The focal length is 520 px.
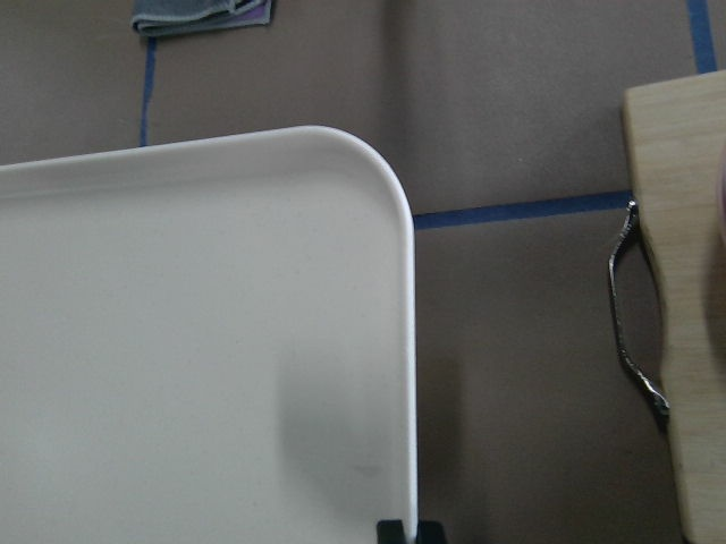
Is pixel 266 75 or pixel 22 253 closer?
pixel 22 253

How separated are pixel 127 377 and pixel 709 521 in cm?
27.9

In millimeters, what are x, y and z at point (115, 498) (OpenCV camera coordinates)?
(-96, 88, 203)

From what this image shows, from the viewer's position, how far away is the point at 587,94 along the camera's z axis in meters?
0.336

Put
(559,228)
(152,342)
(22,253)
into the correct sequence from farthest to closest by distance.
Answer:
(559,228), (22,253), (152,342)

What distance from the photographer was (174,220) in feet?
0.658

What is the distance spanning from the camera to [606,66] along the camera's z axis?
33.4 cm

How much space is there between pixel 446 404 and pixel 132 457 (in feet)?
0.617

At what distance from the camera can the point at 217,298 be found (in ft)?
0.633

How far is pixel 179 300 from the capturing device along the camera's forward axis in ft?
0.648

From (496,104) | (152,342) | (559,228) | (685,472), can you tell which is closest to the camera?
(152,342)

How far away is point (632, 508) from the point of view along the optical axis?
0.951ft

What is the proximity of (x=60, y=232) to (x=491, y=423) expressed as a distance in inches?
9.91

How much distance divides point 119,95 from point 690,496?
51.2cm

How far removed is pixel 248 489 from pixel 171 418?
40 mm

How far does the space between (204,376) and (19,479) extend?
0.318 feet

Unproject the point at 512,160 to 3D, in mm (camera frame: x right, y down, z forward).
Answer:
(97, -72, 344)

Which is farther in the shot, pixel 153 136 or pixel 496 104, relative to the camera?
pixel 153 136

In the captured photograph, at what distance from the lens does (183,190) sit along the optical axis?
200 millimetres

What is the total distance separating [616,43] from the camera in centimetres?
33.5

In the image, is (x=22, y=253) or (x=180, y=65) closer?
(x=22, y=253)

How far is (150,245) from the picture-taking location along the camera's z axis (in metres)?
0.203

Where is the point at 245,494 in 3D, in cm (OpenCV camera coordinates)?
(-4.2, 8.0, 18.7)
